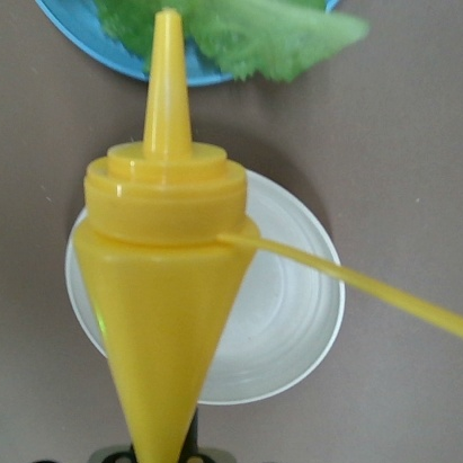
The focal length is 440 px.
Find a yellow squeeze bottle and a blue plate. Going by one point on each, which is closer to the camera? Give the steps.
Yellow squeeze bottle: at (165, 194), depth: about 9.8 cm
Blue plate: at (74, 17), depth: about 24.5 cm
Depths: 9.8 < 24.5
Closer: yellow squeeze bottle
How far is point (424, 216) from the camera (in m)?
0.28
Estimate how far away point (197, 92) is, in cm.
27.5
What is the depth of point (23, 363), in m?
0.41
